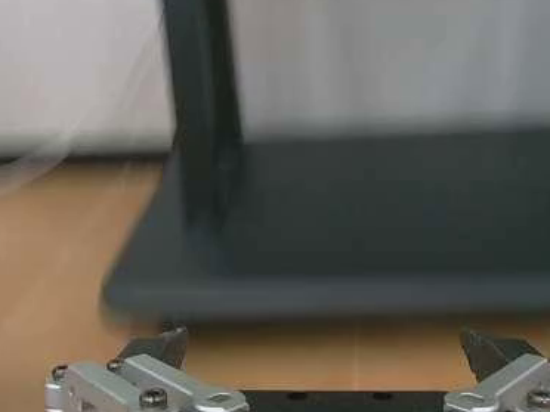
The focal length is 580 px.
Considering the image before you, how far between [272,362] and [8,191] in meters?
0.663

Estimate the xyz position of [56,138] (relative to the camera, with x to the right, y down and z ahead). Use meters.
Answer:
(-0.377, -0.118, 1.015)

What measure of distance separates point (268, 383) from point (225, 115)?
385 mm

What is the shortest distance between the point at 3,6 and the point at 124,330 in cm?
57.4

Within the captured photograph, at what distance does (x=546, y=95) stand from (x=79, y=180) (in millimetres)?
791

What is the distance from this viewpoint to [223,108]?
79.5 cm

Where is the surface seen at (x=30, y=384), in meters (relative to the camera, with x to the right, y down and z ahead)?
(-0.253, 0.185, 0.606)

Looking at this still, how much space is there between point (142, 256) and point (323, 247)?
0.197 metres

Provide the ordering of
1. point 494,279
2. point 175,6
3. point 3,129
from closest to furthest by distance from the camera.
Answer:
point 494,279 < point 175,6 < point 3,129

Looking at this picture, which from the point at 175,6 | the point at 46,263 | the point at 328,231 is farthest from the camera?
the point at 46,263

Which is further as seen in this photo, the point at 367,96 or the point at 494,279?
the point at 367,96

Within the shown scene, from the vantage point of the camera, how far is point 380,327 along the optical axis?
0.623 meters

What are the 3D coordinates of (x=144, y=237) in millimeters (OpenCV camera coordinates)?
(-150, 36, 673)

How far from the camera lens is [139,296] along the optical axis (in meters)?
0.576

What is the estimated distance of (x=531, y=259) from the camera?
22.22 inches

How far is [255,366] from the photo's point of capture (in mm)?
595

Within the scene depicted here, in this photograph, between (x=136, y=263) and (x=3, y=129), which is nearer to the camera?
(x=136, y=263)

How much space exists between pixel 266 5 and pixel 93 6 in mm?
268

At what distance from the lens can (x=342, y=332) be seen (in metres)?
0.624

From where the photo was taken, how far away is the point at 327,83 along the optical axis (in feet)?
2.986

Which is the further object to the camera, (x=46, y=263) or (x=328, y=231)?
(x=46, y=263)

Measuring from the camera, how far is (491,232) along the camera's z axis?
0.614 metres

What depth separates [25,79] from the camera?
3.182 feet
